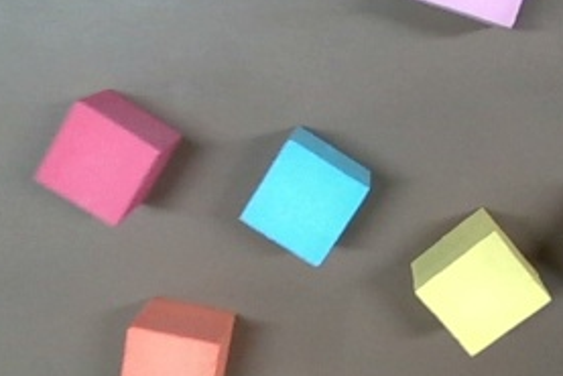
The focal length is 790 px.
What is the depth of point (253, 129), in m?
0.540
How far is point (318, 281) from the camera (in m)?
0.569
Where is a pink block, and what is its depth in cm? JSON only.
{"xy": [110, 151], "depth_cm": 48.8}
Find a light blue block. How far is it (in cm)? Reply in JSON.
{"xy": [314, 190], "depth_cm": 49.0}
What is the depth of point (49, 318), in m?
0.588
